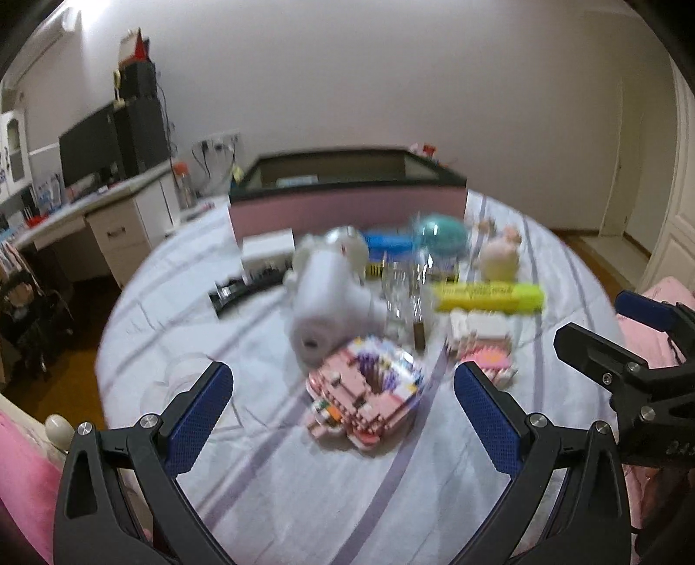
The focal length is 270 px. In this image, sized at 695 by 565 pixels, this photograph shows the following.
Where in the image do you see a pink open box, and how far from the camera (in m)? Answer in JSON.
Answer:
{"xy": [348, 209], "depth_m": 0.282}

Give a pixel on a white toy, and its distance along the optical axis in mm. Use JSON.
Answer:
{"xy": [324, 300], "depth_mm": 138}

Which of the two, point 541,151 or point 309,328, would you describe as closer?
point 309,328

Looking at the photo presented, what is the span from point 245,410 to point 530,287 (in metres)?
0.222

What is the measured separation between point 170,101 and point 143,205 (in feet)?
2.153

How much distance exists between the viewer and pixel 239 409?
12.6cm

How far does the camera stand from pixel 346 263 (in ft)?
0.546

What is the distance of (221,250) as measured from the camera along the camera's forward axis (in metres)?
0.268

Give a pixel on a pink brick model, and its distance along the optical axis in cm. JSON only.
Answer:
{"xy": [362, 391], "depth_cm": 11.7}

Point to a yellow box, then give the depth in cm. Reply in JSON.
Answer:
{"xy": [486, 297], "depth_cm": 17.9}

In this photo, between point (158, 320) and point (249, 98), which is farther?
point (249, 98)

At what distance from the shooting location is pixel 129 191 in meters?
0.719

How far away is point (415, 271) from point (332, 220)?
12.6 centimetres

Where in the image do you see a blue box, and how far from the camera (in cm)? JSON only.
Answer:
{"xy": [388, 246], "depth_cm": 24.3}

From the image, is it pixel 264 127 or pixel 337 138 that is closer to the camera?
pixel 264 127

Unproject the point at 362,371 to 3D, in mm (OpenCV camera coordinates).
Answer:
(11, 43, 129)

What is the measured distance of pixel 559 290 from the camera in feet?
0.619

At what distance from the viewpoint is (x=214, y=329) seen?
17.5 cm

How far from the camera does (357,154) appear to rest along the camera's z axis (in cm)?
45.1

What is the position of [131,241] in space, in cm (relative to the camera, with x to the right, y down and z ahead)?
(-85.8, -18.2, 84.0)

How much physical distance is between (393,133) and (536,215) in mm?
1402

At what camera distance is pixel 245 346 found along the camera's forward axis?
16.2cm

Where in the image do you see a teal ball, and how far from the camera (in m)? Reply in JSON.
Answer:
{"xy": [440, 233], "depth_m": 0.240}
